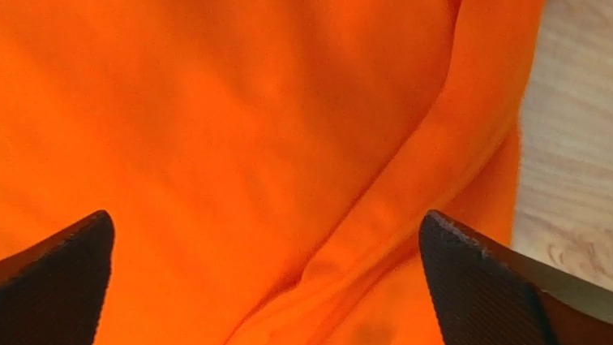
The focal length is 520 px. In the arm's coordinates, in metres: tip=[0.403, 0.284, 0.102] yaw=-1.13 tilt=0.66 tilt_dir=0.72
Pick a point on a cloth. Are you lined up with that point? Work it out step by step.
Cloth: at (161, 84)
Where the gripper would land if lowered straight down: (311, 147)
Error right in the picture: about -0.068 m
Error up in the picture: about 0.027 m
Picture right, in the arm's axes = (cos(yaw), sin(yaw)) = (cos(-1.13), sin(-1.13)) = (0.427, -0.904)
Picture up, in the arm's axes = (-sin(yaw), cos(yaw)) = (0.904, 0.427)
Move = error right * picture right + error up * picture up = -0.068 * (0.427, -0.904) + 0.027 * (0.904, 0.427) = (-0.005, 0.073) m
Target = tip + move = (0.403, 0.284) + (-0.005, 0.073) = (0.398, 0.357) m
Length of the move = sqrt((-0.005)^2 + 0.073^2) = 0.073 m
Lined up (within 0.02 m)? 0.073 >= 0.02, so no
